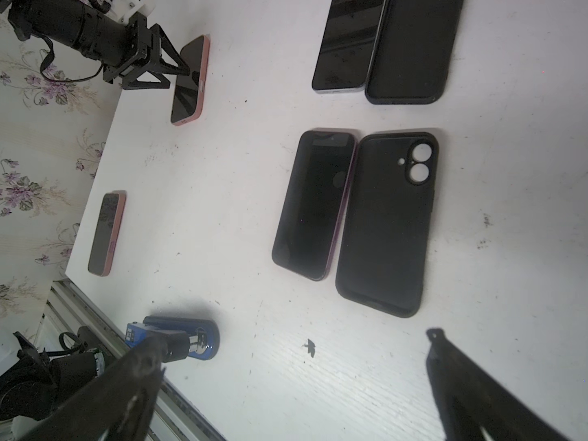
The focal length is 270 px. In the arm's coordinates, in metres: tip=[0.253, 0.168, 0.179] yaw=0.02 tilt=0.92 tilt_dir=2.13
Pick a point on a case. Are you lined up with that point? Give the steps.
Case: at (379, 279)
Going straight down, the gripper lands at: (400, 307)
Offset right in the picture ≈ -0.015 m
Offset up in the picture ≈ 0.022 m
Picture right, in the arm's axes = (cos(yaw), sin(yaw)) = (cos(0.02), sin(0.02)) = (1.000, 0.020)
Picture up, in the arm's axes = (-sin(yaw), cos(yaw)) = (-0.020, 1.000)
Move = offset right × picture right + offset up × picture up = -0.015 × (1.000, 0.020) + 0.022 × (-0.020, 1.000) = (-0.015, 0.022) m
Target = tip + move = (0.253, 0.168) + (-0.015, 0.022) = (0.238, 0.190) m
Distance to move = √((-0.015)² + 0.022²) = 0.027 m
Lined up (within 0.02 m)? 0.027 ≥ 0.02, so no
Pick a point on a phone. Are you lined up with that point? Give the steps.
Phone: at (306, 233)
Going straight down, the gripper lands at: (400, 307)
Offset right in the picture ≈ -0.087 m
Offset up in the picture ≈ 0.067 m
Picture right, in the arm's axes = (cos(yaw), sin(yaw)) = (cos(0.02), sin(0.02)) = (1.000, 0.020)
Picture up, in the arm's axes = (-sin(yaw), cos(yaw)) = (-0.020, 1.000)
Move = offset right × picture right + offset up × picture up = -0.087 × (1.000, 0.020) + 0.067 × (-0.020, 1.000) = (-0.088, 0.065) m
Target = tip + move = (0.253, 0.168) + (-0.088, 0.065) = (0.165, 0.233) m
Distance to move = √((-0.088)² + 0.065²) = 0.109 m
Lined up (within 0.02 m)? 0.109 ≥ 0.02, so no
